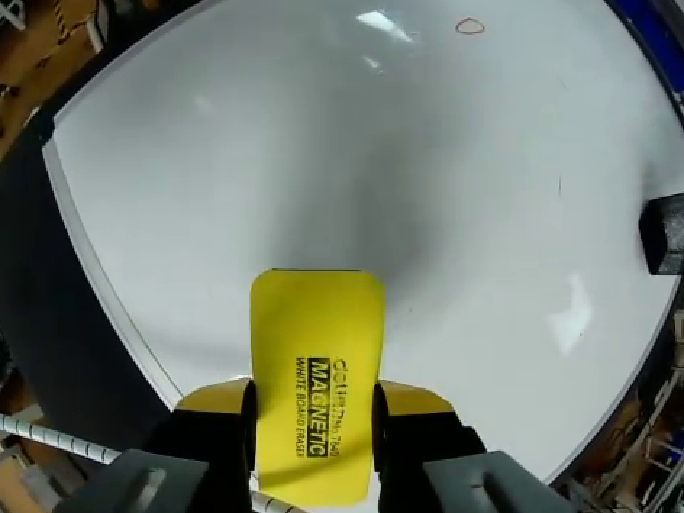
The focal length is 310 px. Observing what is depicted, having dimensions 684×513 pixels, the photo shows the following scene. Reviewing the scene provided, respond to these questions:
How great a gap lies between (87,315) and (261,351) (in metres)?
0.17

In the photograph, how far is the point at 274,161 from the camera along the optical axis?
7.24 inches

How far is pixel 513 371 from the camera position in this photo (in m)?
0.20

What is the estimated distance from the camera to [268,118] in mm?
184

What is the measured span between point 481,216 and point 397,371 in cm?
11.9

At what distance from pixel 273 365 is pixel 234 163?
5.30 inches

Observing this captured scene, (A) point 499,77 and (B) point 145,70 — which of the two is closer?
(B) point 145,70

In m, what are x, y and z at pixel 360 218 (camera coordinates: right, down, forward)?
(0.011, -0.024, 0.188)

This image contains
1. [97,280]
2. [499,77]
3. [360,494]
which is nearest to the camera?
[360,494]

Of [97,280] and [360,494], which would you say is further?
[97,280]

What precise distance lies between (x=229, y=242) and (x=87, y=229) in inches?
4.70

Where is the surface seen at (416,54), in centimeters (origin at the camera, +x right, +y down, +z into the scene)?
(6.2, -15.7, 19.7)

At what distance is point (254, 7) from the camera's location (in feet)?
0.61

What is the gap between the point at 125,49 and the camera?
0.17 metres

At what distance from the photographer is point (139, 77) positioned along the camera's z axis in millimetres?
175

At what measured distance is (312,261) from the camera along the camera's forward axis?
185 millimetres

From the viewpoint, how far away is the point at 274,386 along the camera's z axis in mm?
102

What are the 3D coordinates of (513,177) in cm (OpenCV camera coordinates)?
(13.2, -5.9, 20.1)

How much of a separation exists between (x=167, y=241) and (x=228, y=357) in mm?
85

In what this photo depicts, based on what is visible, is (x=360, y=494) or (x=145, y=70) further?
(x=145, y=70)

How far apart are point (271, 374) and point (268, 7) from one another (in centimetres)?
26.5

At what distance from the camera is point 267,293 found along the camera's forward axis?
0.10 m

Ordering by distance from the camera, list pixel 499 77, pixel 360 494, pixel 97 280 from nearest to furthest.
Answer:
pixel 360 494 < pixel 97 280 < pixel 499 77
